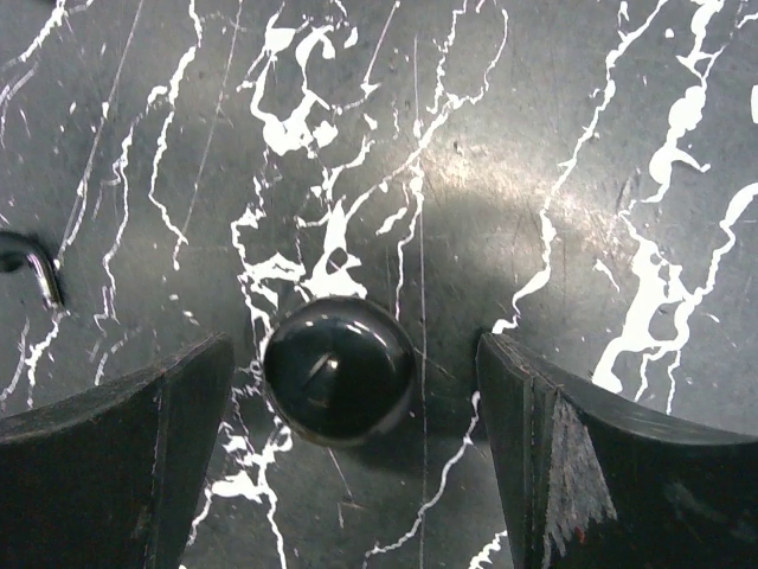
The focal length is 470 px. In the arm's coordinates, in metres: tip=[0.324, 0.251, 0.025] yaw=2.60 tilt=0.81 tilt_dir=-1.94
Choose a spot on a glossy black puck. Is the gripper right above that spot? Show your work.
Glossy black puck: pixel (338, 358)
Spot straight below the gripper: (354, 341)
Offset right in the picture ≈ -0.003 m
Offset up in the picture ≈ -0.003 m
Picture right, in the arm's axes = (cos(yaw), sin(yaw)) = (cos(2.60), sin(2.60)) = (-0.857, 0.516)
Picture up, in the arm's axes = (-sin(yaw), cos(yaw)) = (-0.516, -0.857)
Move = offset right × picture right + offset up × picture up = -0.003 × (-0.857, 0.516) + (-0.003) × (-0.516, -0.857) = (0.004, 0.001) m
Target = tip + move = (0.324, 0.251) + (0.004, 0.001) = (0.328, 0.252) m
Length of the move = √(0.004² + 0.001²) = 0.004 m
Lined up (within 0.02 m)? 0.004 < 0.02, so yes
